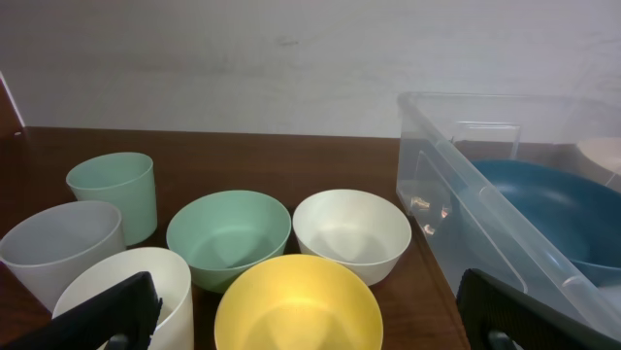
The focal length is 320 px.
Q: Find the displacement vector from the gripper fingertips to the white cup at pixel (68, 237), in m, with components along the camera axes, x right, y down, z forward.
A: (-0.213, 0.021, 0.179)
